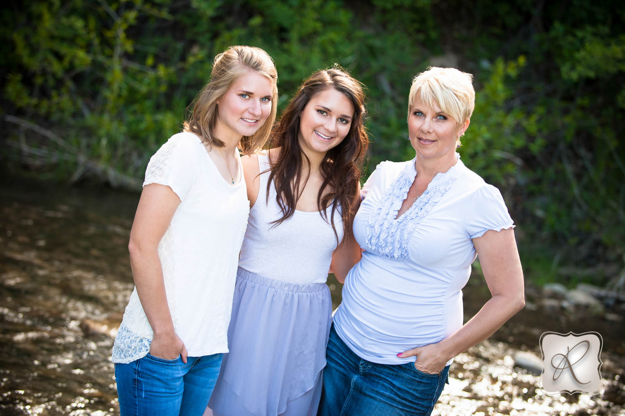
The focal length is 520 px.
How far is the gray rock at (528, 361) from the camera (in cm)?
412.9
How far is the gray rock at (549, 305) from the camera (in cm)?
572.3
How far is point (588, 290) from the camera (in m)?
6.352
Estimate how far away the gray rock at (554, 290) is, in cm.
614.1
